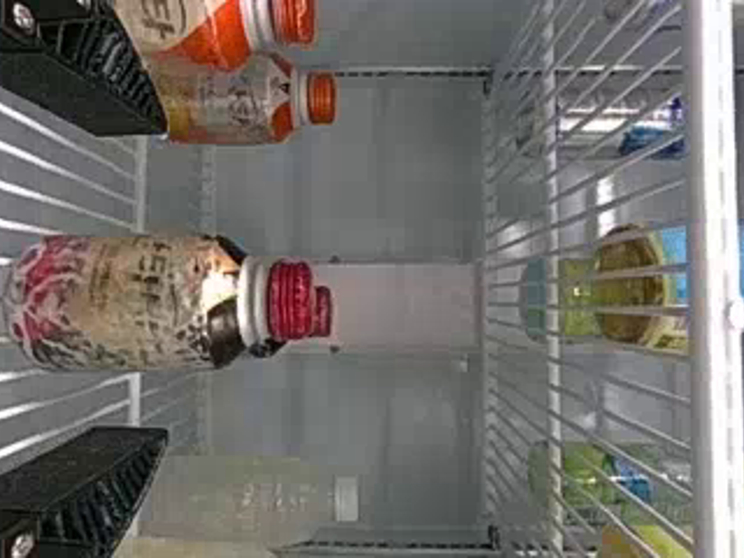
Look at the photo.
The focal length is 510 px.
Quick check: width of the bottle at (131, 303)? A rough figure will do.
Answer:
Roughly 6 centimetres
